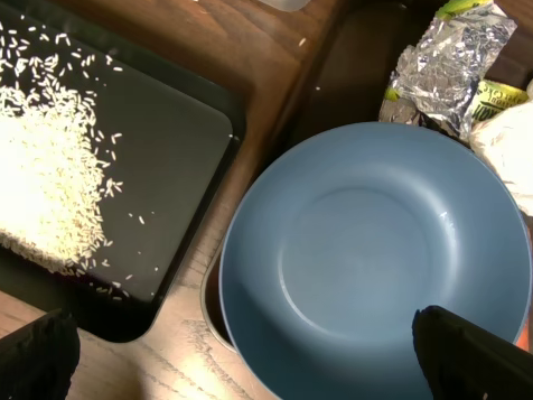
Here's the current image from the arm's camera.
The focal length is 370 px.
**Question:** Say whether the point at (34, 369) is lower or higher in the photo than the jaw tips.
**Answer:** Lower

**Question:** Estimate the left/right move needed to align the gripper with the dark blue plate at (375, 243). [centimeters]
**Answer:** Right: 10.1 cm

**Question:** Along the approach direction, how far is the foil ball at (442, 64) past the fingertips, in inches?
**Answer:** 7.1 in

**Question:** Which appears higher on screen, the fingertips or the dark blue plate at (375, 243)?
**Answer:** The dark blue plate at (375, 243)

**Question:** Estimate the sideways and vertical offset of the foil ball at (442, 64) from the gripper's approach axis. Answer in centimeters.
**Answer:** Right: 13.0 cm; up: 4.8 cm

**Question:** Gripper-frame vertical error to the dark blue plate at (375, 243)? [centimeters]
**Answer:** Down: 8.0 cm

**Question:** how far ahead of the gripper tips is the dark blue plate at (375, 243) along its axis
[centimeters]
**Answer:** 16.4 cm

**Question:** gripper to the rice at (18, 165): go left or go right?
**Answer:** Left

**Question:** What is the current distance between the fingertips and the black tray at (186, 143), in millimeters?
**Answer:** 199 mm

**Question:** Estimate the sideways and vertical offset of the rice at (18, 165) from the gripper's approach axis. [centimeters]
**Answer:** Left: 17.1 cm; down: 2.5 cm

